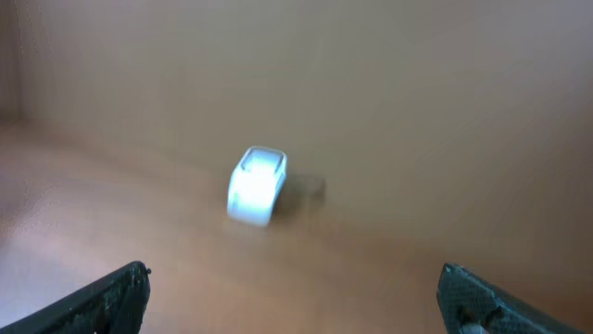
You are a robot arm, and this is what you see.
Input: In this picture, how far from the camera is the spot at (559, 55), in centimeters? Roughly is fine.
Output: 49 centimeters
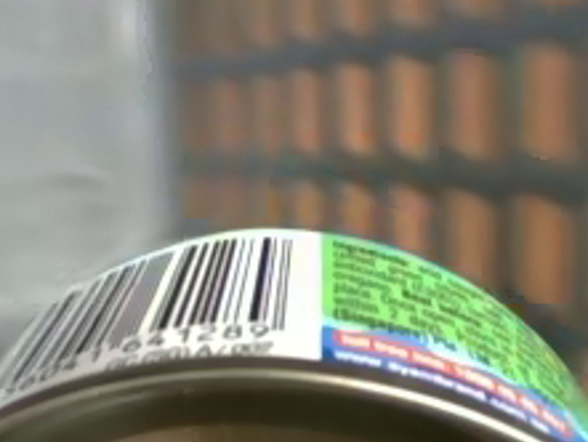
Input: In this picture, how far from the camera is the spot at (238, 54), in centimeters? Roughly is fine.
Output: 30 centimeters
